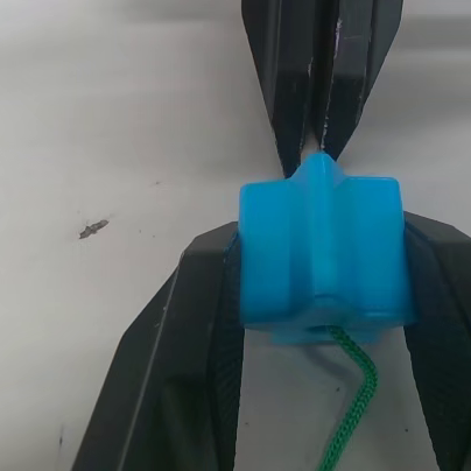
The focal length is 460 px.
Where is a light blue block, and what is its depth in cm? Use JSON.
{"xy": [320, 231], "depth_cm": 7.8}
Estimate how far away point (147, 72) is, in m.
0.132
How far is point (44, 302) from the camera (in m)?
0.101
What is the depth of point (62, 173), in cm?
11.8
